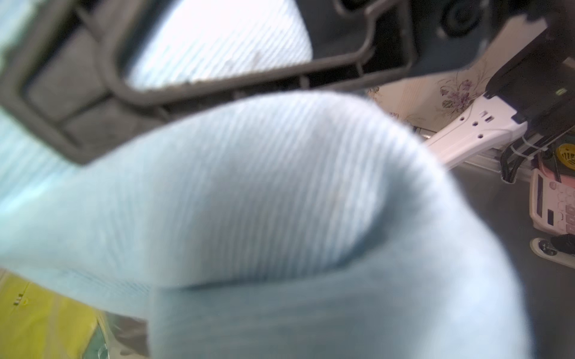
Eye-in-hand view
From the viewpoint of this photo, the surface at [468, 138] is 30.1cm away.
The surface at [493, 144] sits 28.5cm from the camera.
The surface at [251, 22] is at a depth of 4.5cm.
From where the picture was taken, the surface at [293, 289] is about 4.5cm away.
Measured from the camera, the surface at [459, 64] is 5.3cm away.
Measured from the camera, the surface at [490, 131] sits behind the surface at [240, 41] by 23.7cm.
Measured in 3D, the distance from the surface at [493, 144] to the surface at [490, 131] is 1.8cm.
